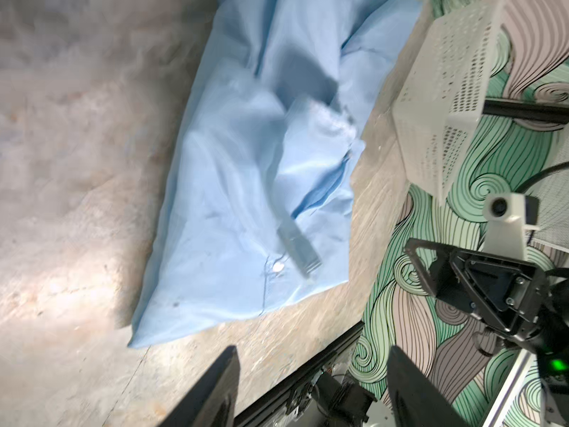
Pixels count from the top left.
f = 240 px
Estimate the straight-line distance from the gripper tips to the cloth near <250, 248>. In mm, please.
around 135 millimeters
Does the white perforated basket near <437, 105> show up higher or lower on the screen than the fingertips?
higher
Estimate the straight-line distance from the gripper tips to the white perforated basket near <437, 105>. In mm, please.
around 394 millimeters
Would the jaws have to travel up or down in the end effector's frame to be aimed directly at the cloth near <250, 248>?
down
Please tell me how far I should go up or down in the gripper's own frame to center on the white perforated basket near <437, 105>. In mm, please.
up 66 millimeters
